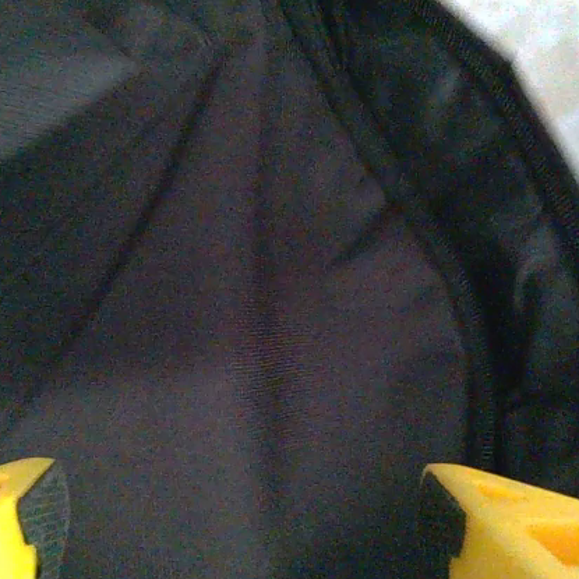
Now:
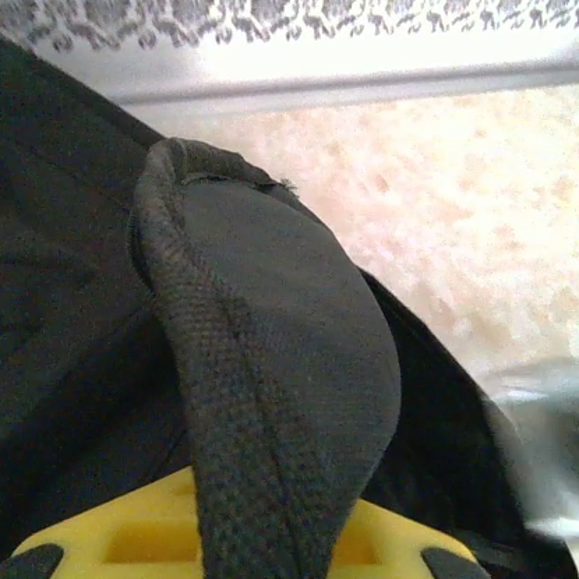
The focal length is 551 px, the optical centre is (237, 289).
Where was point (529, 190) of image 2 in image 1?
out of view
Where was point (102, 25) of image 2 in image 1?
out of view
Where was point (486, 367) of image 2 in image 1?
out of view
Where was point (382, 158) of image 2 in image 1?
out of view
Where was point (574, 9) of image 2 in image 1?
out of view
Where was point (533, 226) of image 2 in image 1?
out of view
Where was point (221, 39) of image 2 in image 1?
out of view
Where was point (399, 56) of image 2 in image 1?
out of view
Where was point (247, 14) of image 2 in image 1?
out of view
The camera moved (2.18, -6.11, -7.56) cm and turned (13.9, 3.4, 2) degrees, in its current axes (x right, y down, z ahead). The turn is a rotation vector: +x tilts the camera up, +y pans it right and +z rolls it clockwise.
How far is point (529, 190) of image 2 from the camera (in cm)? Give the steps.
Match in image 1: out of view, so can't triangulate
Depth ≈ 48.4 cm
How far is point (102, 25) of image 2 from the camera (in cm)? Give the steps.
Match in image 1: out of view, so can't triangulate
Depth ≈ 37.2 cm
